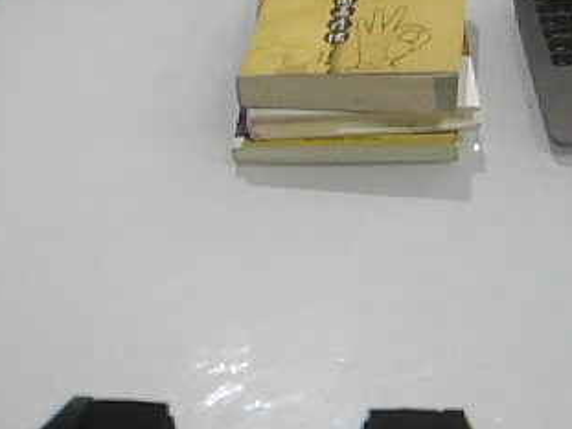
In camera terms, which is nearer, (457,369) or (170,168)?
(457,369)

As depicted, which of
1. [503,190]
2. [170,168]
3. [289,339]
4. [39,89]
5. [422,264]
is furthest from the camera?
[39,89]

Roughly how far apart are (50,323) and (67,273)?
42mm

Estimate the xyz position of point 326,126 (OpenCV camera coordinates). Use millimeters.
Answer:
(27, -59, 608)

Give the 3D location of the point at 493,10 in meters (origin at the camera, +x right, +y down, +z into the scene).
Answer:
(0.171, -0.167, 0.756)

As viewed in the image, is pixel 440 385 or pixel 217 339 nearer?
pixel 440 385

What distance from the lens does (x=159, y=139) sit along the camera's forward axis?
2.157 feet

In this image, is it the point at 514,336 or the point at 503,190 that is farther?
the point at 503,190

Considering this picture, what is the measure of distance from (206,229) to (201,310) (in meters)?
0.071

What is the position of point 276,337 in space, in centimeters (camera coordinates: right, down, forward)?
(-0.5, 6.9, 50.4)

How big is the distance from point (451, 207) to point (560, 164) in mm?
83

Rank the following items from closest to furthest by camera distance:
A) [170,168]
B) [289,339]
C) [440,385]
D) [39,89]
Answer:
[440,385], [289,339], [170,168], [39,89]

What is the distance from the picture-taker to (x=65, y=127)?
67.6 centimetres

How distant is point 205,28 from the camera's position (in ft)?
2.532

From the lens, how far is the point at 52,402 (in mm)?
481

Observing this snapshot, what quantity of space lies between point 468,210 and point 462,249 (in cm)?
3.7

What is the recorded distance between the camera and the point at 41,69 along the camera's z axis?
74.1 centimetres

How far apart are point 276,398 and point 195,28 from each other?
0.400m

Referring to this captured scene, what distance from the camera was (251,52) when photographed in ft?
2.017

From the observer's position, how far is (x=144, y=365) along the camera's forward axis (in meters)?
0.496

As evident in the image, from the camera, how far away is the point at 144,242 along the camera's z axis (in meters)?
0.574

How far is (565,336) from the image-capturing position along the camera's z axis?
49.1cm

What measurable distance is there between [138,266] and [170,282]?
0.087 ft
